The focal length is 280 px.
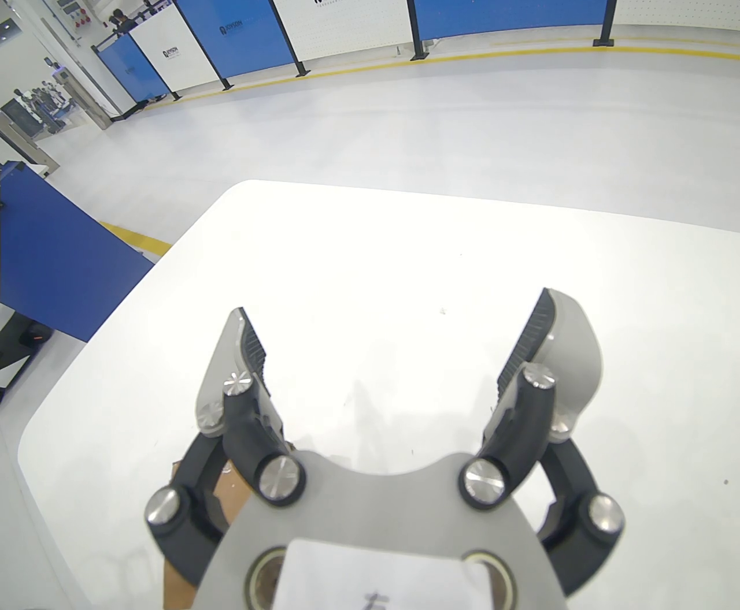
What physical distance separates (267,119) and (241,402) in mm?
3318

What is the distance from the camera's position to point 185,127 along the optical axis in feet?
10.699

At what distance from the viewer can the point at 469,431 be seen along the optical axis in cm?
23.4

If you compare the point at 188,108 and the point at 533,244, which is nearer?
the point at 533,244

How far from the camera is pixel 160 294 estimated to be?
43.6 centimetres

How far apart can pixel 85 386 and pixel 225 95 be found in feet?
15.316

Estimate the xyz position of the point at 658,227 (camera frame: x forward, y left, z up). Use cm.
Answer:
(29.7, -30.8, 7.0)

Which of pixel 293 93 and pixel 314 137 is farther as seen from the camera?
pixel 293 93

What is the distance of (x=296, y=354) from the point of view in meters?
0.316

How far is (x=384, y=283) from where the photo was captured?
1.126 feet

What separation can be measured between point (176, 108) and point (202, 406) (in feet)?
18.482

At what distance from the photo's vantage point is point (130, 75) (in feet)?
13.357

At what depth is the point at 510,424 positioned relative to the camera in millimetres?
70

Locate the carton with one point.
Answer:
(231, 491)

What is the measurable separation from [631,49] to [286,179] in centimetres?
257.8

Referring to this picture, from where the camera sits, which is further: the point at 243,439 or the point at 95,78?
the point at 95,78

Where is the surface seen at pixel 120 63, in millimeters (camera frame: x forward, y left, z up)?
(3937, 4187, 3651)

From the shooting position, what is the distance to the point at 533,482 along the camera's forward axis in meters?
0.204
